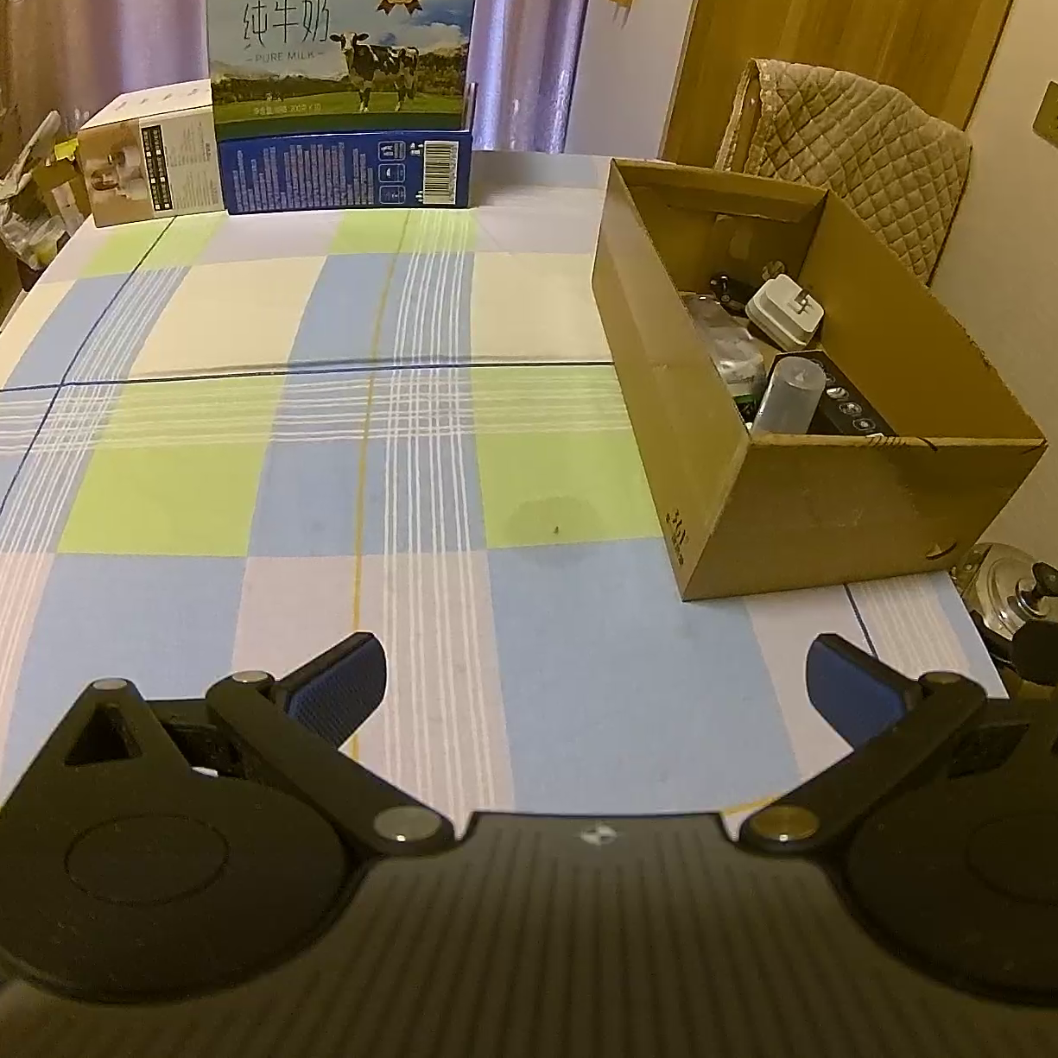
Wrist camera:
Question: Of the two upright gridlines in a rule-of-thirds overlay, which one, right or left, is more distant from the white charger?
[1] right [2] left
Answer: [2]

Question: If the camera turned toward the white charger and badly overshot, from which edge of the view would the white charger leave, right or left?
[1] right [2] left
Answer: [2]

